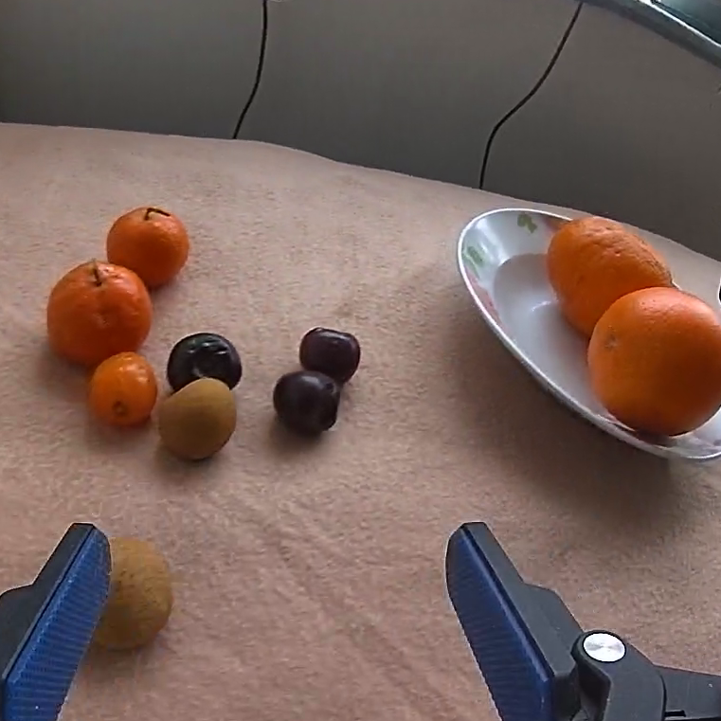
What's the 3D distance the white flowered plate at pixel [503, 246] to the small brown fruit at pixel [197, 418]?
202 millimetres
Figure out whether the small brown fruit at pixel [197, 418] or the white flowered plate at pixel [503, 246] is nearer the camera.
The small brown fruit
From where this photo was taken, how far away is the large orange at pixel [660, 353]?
193 millimetres
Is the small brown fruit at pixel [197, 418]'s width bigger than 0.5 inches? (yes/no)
Yes
